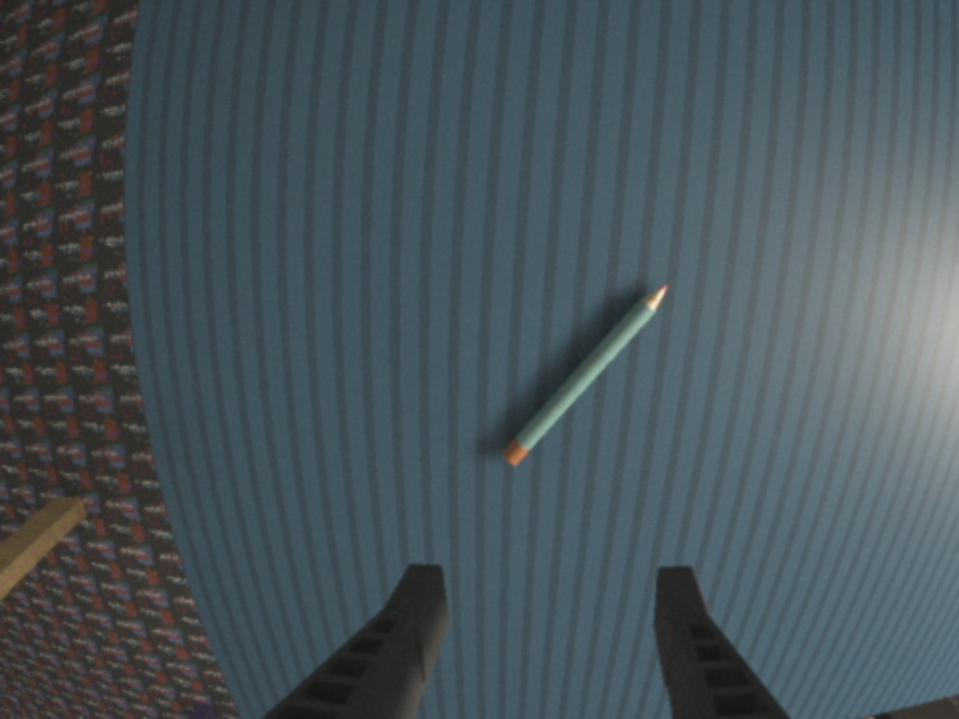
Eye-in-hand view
the surface at column 329, row 393 left-right relation to gripper - left
the surface at column 795, row 401 vs the pen gripper proximity - the pen
alignment offset from the gripper's centerline to the surface at column 799, row 624 - 5.3 inches right; 3.8 inches down
the surface at column 329, row 393 vertical alignment error from the gripper axis, hand camera - 1.6 inches up
